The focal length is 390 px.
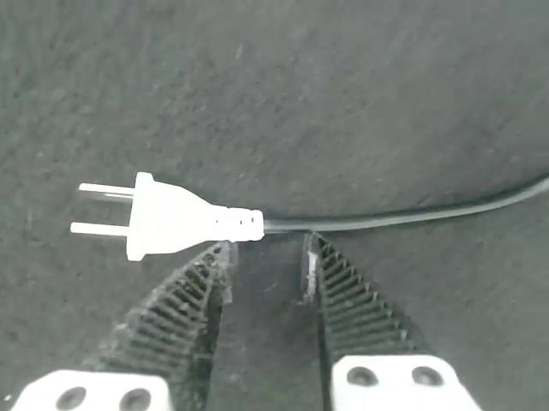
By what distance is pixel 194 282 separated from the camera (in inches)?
4.11

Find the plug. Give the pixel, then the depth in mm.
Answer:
(171, 224), 117 mm

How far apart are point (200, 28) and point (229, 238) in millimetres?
61

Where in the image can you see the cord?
(385, 219)

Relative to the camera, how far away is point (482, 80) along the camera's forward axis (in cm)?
12.4

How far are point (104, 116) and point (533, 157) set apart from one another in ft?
0.458

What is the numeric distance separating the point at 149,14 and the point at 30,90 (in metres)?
0.039

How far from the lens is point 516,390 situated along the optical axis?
6.38 inches

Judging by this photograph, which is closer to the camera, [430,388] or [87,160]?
[430,388]

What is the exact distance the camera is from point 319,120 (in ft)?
0.397

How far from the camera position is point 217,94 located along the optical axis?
0.115 meters

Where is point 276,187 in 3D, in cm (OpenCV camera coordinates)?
(0.2, -0.4, 12.5)

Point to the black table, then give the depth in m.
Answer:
(343, 86), 0.119 m

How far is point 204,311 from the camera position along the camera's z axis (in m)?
0.095

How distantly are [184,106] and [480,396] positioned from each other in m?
0.162

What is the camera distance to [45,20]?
0.341 ft

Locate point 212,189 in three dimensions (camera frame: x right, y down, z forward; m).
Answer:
(-0.018, -0.003, 0.122)

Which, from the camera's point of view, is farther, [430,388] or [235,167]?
[235,167]

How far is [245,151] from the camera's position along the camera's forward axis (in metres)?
0.121
